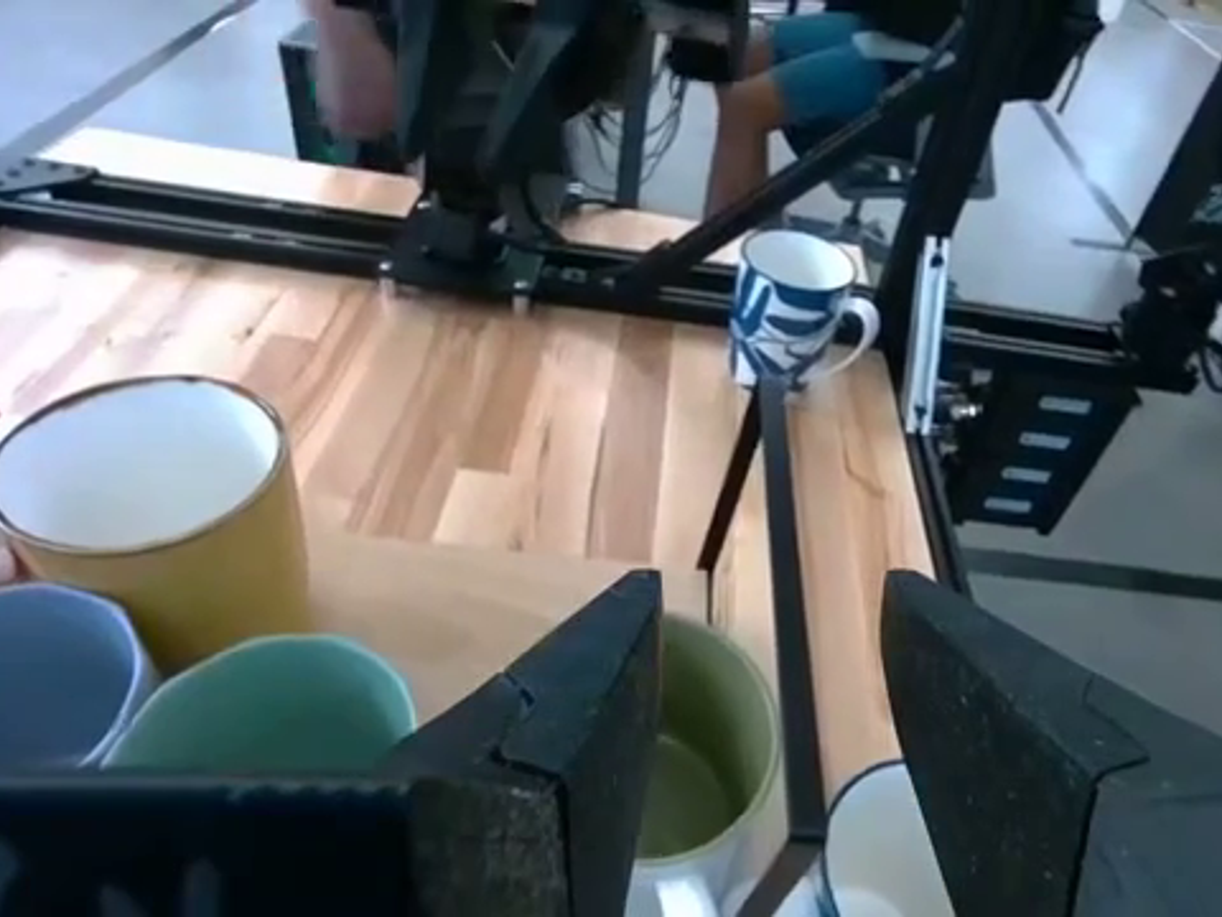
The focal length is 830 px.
Is more or less of the yellow mug at [133, 485] found on the photo's right half than on its left half?
less
Moving rightward in the image from the teal-green mug at [291, 704], is the gripper heading away from or toward the blue-flowered mug at [795, 268]?
toward
If this photo were rotated 180 degrees, would the yellow mug at [133, 485] end up right of centre?
yes
Which image half, right or left, should the arm drop a lid in so it is on the other side from the teal-green mug at [291, 704]?
right
Suppose the photo is turned upside down. Does the yellow mug at [133, 485] end up nearer the bottom than the handle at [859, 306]?
no
Of right or left, which half of the picture contains the handle?
right
